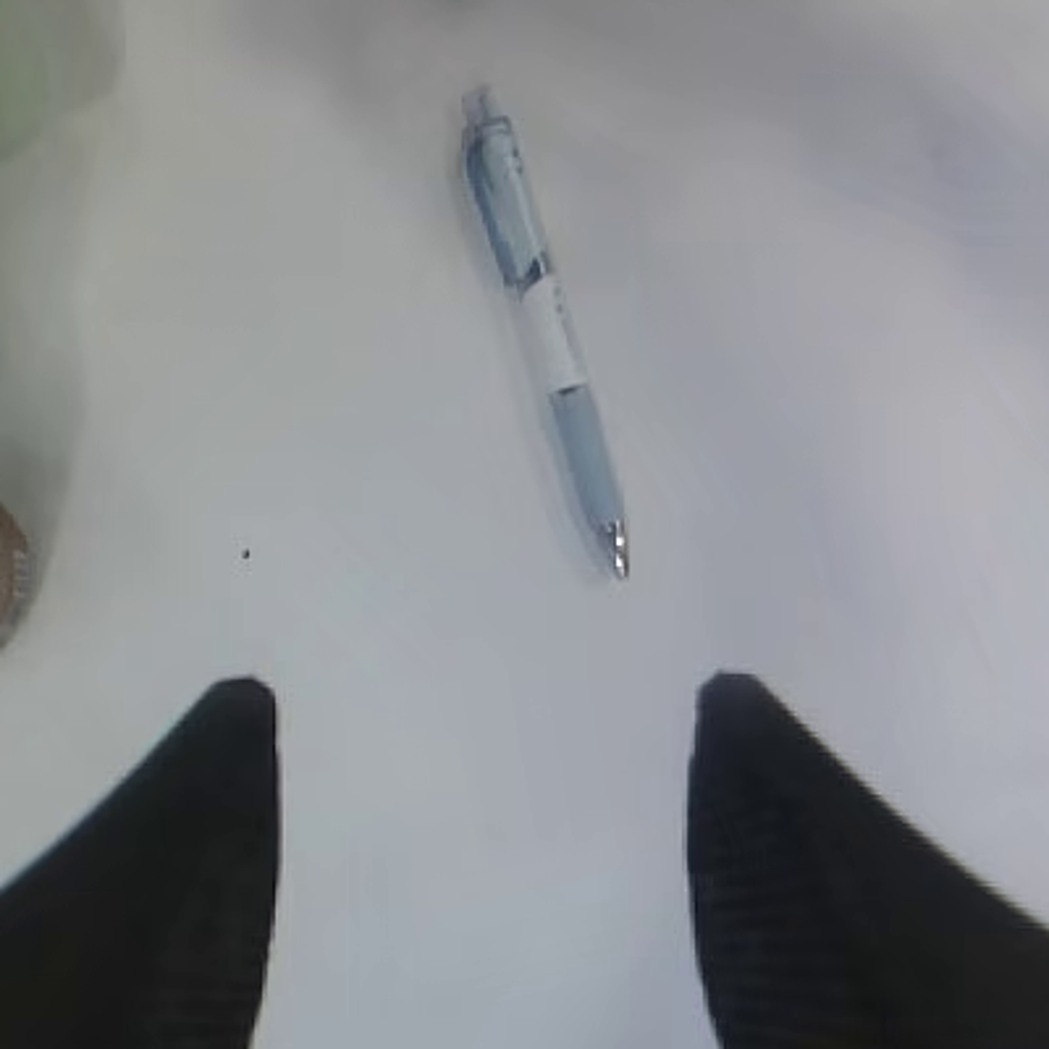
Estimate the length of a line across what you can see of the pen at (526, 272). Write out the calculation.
Physical span ~ 14.9 cm
Edges: (473, 95), (617, 575)
Span in the image = sqrt((617 - 473)**2 + (575 - 95)**2) = 501 px
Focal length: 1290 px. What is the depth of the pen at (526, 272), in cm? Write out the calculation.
Depth = focal length * physical span / span in the image = 1290 * 14.9 / 501 = 38.4 cm
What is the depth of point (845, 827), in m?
0.090
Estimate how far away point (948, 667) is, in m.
0.366
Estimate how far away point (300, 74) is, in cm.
38.4
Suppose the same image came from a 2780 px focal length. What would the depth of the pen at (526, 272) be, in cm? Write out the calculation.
Depth = focal length * physical span / span in the image = 2780 * 14.9 / 501 = 82.7 cm
